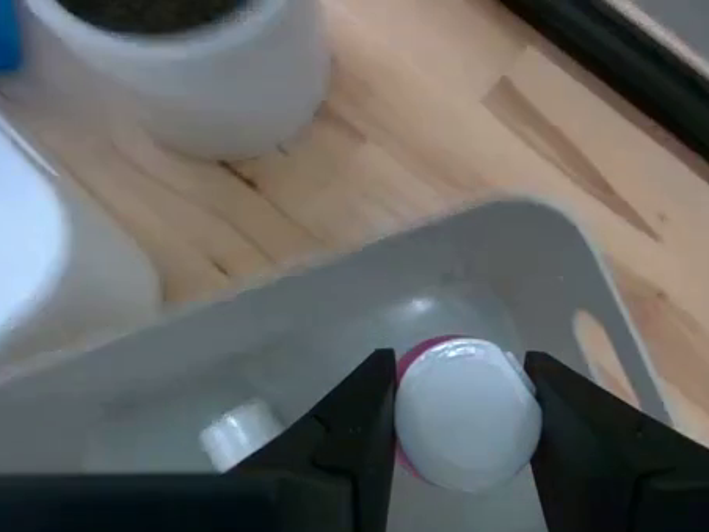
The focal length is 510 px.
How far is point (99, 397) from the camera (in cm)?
17.9
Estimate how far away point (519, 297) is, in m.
0.20
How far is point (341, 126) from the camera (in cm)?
23.1
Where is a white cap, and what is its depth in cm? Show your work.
Position in the image: (463, 418)
Endpoints: (463, 490), (473, 338)
Apparent size = √((473 − 463)² + (490 − 338)²) = 152 px
Physical size ≈ 2.5 cm
Depth = focal length × physical size ÷ apparent size = 510 × 2.5 ÷ 152 = 8.4 cm
